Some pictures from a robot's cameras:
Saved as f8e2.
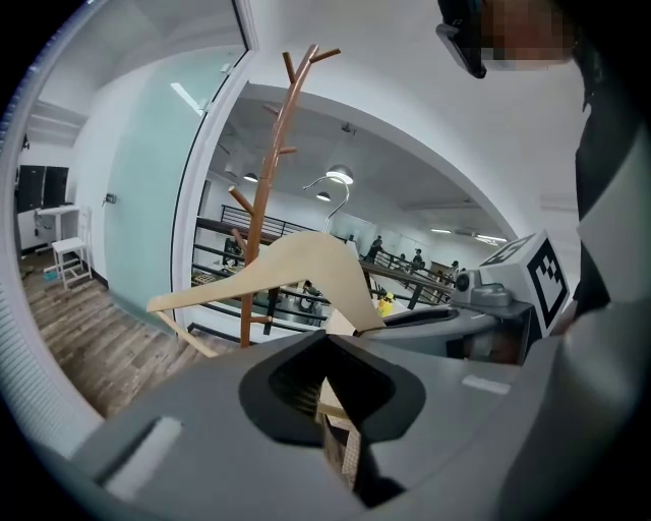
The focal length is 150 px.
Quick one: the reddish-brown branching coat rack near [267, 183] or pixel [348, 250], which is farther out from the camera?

That's the reddish-brown branching coat rack near [267, 183].

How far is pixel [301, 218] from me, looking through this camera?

6.936m from the camera.

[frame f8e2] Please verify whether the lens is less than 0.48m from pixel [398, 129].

nope

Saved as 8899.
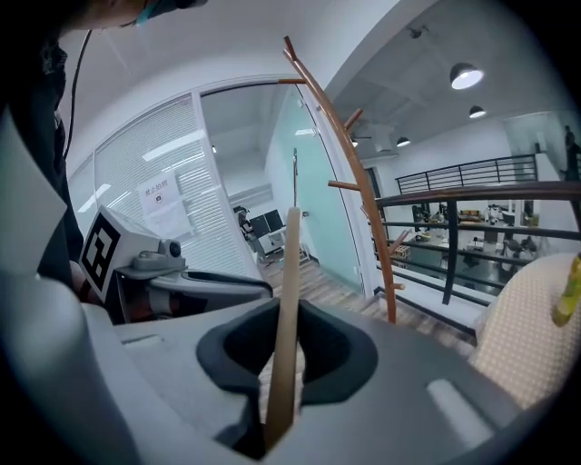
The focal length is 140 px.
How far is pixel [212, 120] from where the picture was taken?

That's 2.209m.

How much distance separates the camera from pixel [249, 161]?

Close to 3.886m.

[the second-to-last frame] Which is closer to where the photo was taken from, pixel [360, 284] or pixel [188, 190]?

It's pixel [360, 284].

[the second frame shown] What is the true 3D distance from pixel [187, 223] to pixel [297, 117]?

About 1.478m, straight-line.

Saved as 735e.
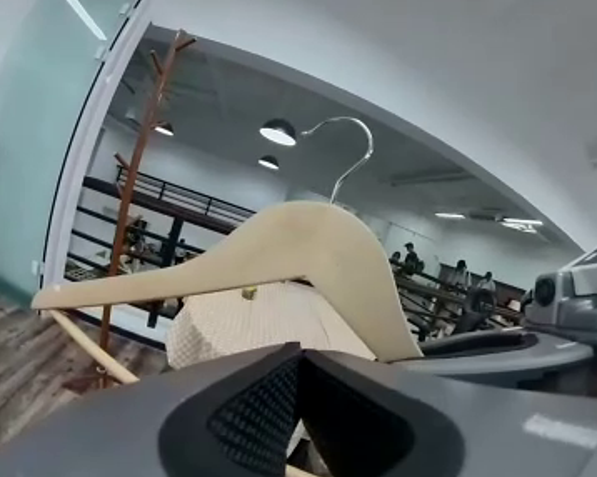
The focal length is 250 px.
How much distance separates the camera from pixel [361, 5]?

1.602m from the camera.

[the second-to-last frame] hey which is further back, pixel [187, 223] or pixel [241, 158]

Pixel [241, 158] is the farther one.

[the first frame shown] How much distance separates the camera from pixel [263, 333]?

Somewhere near 1.351m.

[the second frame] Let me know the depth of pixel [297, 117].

Around 1.235m.

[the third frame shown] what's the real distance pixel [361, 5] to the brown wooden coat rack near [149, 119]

roughly 2.009m

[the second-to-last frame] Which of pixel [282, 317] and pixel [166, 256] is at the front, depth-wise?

Pixel [282, 317].

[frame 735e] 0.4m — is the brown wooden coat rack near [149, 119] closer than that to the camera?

nope

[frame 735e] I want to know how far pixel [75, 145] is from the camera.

1.202m.

